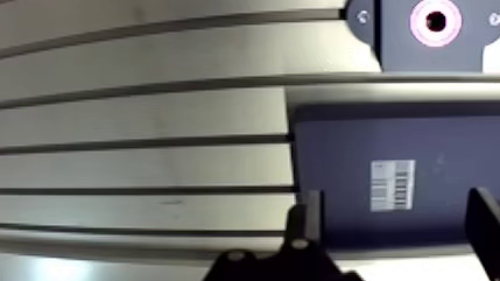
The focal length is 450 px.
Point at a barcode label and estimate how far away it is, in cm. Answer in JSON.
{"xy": [391, 171], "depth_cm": 36.8}
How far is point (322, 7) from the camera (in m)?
0.30
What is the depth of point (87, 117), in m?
0.35
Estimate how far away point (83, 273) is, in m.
0.44
